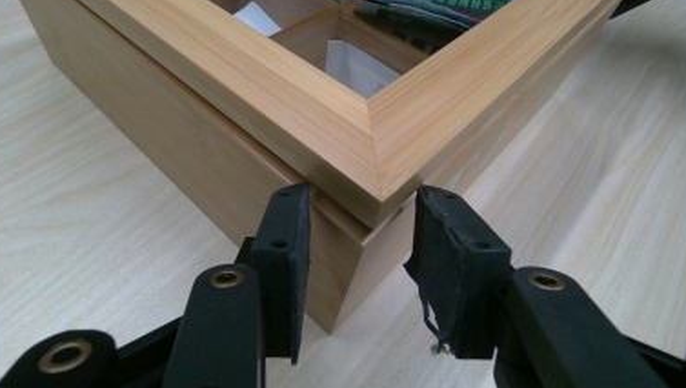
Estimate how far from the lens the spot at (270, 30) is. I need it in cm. About 19.2 cm
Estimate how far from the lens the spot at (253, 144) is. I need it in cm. About 10.0 cm
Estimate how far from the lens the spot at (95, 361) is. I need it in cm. About 5.3 cm
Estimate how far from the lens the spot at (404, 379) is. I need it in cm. About 15.1 cm
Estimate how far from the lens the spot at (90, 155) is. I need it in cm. About 19.4 cm
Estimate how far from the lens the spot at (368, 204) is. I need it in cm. About 8.4 cm
